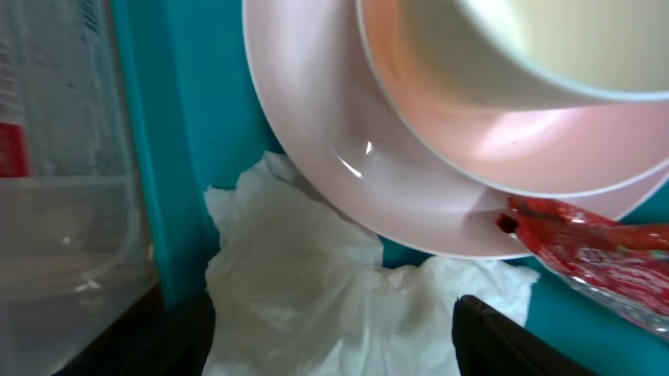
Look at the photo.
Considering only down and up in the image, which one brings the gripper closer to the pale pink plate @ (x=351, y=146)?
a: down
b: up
b: up
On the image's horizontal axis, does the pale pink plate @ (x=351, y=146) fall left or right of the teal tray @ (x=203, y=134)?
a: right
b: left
a: right
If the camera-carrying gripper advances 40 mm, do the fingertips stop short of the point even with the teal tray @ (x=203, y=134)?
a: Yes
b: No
a: Yes
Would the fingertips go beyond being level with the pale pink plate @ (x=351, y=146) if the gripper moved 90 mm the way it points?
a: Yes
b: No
a: Yes
